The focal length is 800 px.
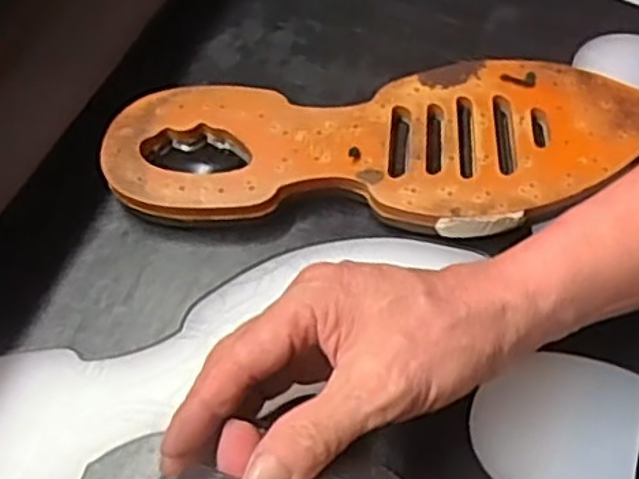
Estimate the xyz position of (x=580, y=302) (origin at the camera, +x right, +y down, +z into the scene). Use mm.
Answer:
(107, 26, 323)

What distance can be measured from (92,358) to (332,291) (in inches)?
5.88

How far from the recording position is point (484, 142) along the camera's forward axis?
1.389 feet

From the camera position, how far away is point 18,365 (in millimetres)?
414

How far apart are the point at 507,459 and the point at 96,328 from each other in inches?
8.29

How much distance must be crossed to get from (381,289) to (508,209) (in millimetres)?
114

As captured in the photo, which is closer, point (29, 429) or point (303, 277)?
point (303, 277)

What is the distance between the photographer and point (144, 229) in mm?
444

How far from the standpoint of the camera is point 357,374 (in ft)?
0.99

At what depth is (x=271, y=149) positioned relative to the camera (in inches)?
17.22

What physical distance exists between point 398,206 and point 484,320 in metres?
0.11

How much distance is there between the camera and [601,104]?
0.43 metres

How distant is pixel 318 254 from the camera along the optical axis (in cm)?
43.0

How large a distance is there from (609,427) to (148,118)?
29.0 centimetres

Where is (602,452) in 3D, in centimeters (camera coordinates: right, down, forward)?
(12.9, 9.7, 35.9)

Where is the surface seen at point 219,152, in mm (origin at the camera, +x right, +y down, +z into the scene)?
(-56, -50, 463)

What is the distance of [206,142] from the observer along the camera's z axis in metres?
0.46

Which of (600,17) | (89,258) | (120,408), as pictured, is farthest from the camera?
(600,17)

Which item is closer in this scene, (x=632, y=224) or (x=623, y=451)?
(x=632, y=224)

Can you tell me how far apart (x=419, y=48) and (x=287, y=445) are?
0.28 metres

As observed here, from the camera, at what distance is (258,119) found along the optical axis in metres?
0.45

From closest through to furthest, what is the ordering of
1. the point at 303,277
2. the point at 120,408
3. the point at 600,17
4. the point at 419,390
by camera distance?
1. the point at 419,390
2. the point at 303,277
3. the point at 120,408
4. the point at 600,17

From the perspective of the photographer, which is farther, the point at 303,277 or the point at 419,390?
the point at 303,277
